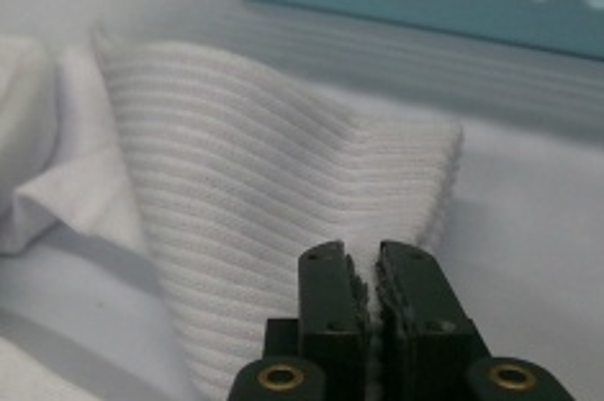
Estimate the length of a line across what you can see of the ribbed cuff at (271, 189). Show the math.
True span ≈ 6.6 cm
Opposite edges: (142, 225), (462, 138)
Apparent span = √((462 - 142)² + (225 - 138)²) = 332 px
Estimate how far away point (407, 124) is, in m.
0.12
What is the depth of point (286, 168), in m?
0.11
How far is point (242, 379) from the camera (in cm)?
6.9
